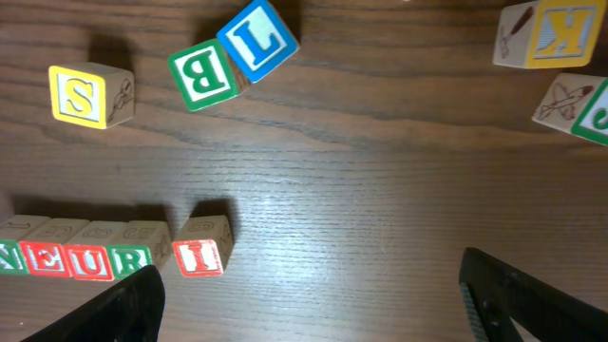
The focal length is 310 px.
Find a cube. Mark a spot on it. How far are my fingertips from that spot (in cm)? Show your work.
Where the fingertips would meet: pixel (300, 282), depth ≈ 9.5 cm
Cube: pixel (91, 85), depth ≈ 16.4 cm
Ahead = object depth − fingertip depth = 16.4 − 9.5 = 6.9 cm
Right of the fingertips ≈ -11.2 cm
Down from the fingertips ≈ -8.0 cm
Distance = √(ahead² + right² + down²) = √(6.9² + (-11.2)² + (-8.0)²) = 15.4 cm
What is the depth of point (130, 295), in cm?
8.0
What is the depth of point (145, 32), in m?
0.18
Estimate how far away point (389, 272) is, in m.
0.24
